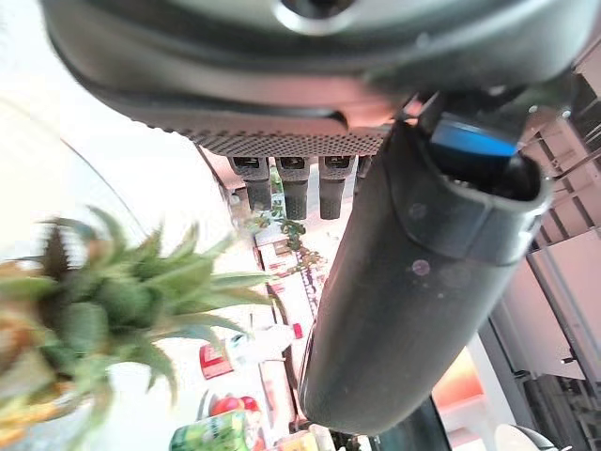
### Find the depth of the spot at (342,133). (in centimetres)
6.8 centimetres

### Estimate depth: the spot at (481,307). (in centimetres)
6.4 centimetres

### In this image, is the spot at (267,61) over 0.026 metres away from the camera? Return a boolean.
true

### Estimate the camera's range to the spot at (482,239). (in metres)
0.053 metres

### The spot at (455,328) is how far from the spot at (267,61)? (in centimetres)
6.8 centimetres

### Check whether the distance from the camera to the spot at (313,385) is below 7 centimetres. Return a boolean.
false

